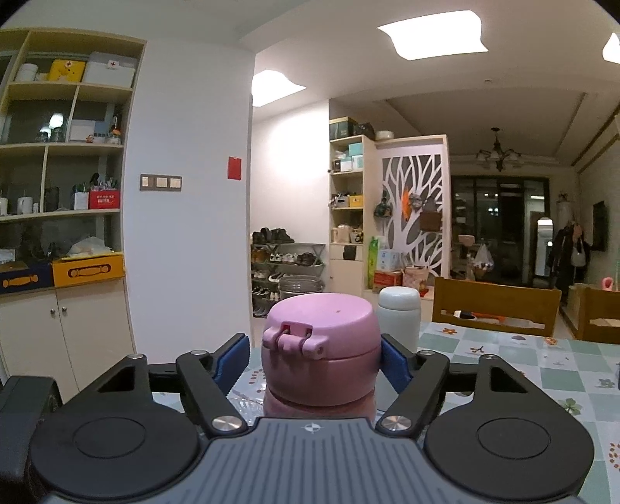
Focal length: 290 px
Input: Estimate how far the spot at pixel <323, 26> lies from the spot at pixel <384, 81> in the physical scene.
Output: approximately 1.17m
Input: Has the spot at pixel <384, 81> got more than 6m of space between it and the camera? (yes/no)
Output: no
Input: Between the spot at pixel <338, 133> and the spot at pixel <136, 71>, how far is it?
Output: approximately 2.33m
